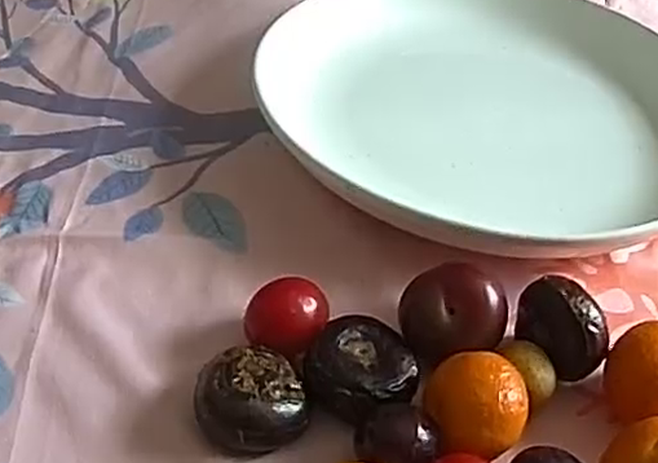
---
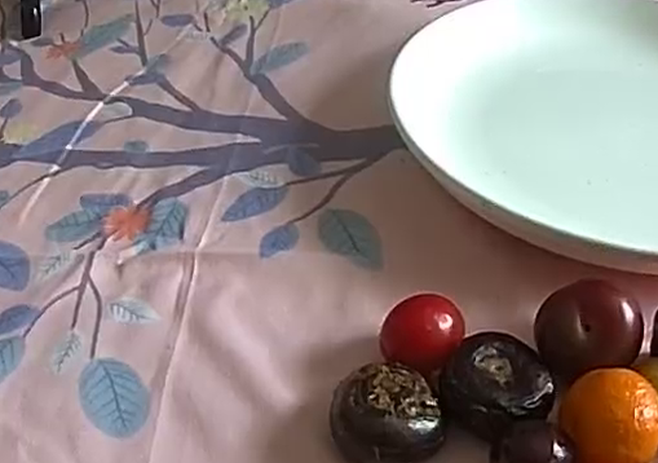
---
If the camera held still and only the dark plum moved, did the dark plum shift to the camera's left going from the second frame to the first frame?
yes
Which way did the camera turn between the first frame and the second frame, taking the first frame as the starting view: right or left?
left
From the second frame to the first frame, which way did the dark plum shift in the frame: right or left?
left
